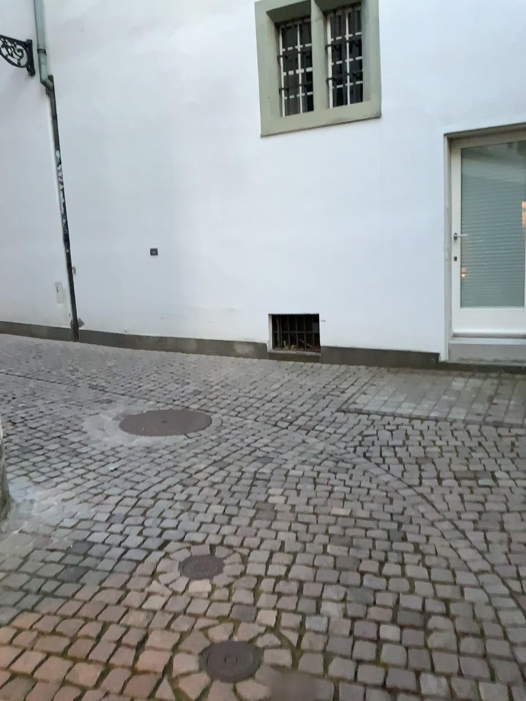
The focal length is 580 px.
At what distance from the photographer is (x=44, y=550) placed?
2670 millimetres

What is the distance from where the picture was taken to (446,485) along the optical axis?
3334 millimetres

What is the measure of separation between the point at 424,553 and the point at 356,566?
35 cm

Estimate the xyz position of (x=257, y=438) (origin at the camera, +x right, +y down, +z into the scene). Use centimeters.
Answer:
(-3, 70, 427)

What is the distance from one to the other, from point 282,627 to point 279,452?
6.13ft

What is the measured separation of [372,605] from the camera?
7.39 feet

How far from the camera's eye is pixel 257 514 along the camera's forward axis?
9.94 feet

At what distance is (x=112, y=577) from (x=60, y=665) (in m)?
0.52

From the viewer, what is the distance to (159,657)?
1.97 metres

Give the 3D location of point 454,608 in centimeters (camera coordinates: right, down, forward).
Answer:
(74, 102, 224)

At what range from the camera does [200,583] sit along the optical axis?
2.41 m

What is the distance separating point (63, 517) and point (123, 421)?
168 centimetres

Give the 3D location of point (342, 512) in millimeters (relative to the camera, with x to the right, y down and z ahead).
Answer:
(421, 885, 3051)

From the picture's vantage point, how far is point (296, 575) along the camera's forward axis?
8.07 ft

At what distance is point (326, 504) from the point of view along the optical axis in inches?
124

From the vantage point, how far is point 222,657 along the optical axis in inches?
77.3
